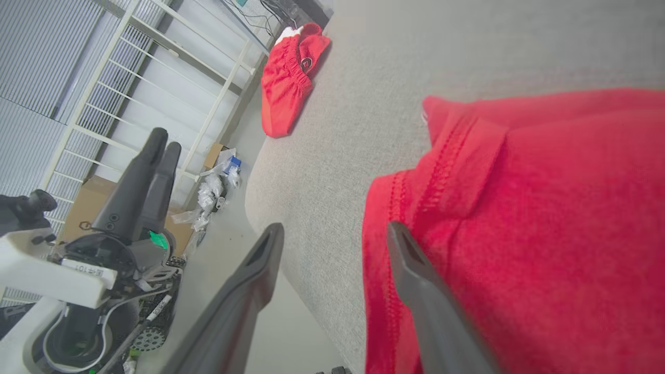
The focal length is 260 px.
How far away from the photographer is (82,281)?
0.142 metres

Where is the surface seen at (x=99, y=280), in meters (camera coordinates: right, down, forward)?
(-0.136, 0.055, 0.145)

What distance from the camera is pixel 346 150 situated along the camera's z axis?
23.8cm

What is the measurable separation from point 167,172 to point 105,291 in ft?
0.276

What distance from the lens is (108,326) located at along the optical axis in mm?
169

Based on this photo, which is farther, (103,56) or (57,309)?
(103,56)

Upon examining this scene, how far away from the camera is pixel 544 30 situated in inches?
5.20

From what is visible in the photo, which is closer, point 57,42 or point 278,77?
point 278,77

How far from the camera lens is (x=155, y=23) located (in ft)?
5.207

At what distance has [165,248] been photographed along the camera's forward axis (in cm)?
20.9

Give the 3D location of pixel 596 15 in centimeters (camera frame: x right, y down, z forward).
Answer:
(12.6, -8.1, 11.3)

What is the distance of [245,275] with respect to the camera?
7.6 centimetres

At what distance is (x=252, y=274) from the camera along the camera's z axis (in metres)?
0.077

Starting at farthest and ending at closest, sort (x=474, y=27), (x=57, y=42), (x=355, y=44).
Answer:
(x=57, y=42) → (x=355, y=44) → (x=474, y=27)

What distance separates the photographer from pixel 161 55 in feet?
5.476

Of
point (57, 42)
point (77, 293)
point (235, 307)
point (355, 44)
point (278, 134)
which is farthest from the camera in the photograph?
point (57, 42)

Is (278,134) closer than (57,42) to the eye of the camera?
Yes

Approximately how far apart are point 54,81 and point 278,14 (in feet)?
4.825

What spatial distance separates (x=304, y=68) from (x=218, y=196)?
3.981 feet

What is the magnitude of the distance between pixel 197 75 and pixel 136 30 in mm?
415

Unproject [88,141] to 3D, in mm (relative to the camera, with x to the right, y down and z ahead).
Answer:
(-1618, -296, 1644)

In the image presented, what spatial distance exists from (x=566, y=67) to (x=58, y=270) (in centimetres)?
28.5

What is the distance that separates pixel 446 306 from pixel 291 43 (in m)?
0.405
